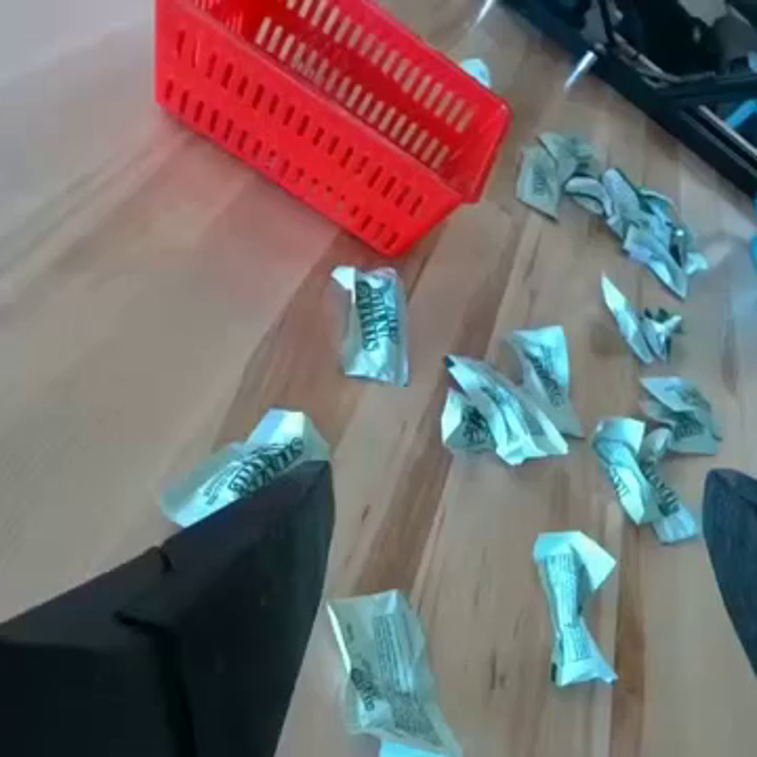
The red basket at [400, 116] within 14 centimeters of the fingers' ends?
No
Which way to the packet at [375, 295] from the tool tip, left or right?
left
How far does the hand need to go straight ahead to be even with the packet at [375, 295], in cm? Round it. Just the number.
19
